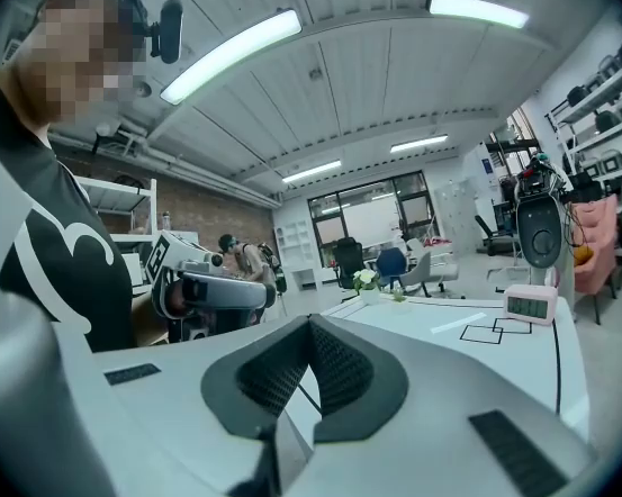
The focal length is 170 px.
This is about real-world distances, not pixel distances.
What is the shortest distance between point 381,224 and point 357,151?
2.02 m

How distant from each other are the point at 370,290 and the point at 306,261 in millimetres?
3963

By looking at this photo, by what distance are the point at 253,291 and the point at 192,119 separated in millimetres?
2562

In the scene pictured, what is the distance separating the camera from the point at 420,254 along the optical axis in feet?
6.36

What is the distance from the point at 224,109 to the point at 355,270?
3.05 m

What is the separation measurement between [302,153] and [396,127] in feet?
5.85

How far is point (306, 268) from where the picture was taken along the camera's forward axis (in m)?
4.45

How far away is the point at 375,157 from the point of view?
373.9 cm

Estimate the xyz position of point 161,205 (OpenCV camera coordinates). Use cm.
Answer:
(-205.9, -55.4, 183.4)

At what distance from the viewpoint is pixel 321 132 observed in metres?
2.47

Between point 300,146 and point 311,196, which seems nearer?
point 300,146

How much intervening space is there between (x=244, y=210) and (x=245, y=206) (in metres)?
0.14

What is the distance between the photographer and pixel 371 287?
68.6cm

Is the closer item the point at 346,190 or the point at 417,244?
the point at 417,244

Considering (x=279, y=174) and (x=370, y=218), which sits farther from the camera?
(x=370, y=218)

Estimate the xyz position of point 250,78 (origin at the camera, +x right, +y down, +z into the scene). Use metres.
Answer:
(-0.641, -1.776, 1.225)

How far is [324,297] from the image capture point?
354.4 centimetres

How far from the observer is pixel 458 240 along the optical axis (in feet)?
11.20

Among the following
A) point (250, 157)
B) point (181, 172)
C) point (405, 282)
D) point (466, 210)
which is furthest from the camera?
point (466, 210)

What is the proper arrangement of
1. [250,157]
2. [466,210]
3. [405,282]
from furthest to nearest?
[466,210]
[250,157]
[405,282]

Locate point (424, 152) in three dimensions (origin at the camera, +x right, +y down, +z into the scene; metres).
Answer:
(3.111, -2.547, 3.692)

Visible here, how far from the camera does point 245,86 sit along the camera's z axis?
1311 millimetres

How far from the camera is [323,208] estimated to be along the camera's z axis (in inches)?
179.98
